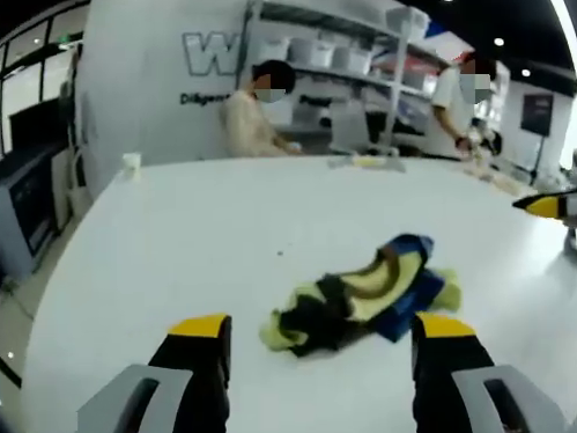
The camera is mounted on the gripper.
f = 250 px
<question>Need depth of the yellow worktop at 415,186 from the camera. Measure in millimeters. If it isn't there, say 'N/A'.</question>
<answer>N/A</answer>
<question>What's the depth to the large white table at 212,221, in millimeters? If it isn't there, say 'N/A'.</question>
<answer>530 millimetres</answer>
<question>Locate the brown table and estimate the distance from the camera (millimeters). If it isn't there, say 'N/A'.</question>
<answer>N/A</answer>
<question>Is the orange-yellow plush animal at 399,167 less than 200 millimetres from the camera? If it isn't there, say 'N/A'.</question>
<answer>N/A</answer>
